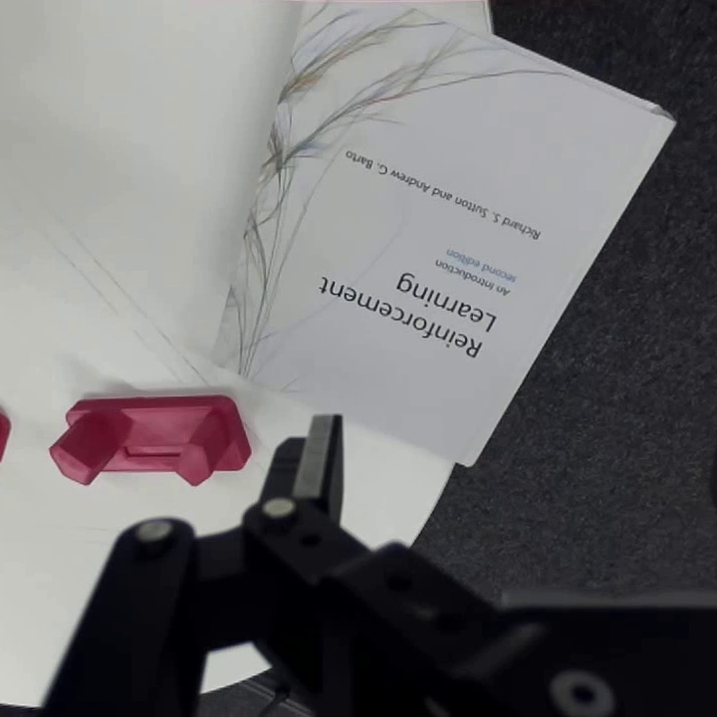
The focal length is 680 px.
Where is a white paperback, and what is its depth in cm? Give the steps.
Position in the image: (462, 155)
Endpoints: (263, 164), (572, 293)
Size in the image = sqrt((572 - 263)^2 + (293 - 164)^2) = 335 px
Physical size ≈ 18.1 cm
Distance from the camera = focal length * physical size / size in the image = 680 * 18.1 / 335 = 36.7 cm
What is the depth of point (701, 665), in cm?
7.5
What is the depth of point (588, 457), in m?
1.41
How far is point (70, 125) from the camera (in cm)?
41.5
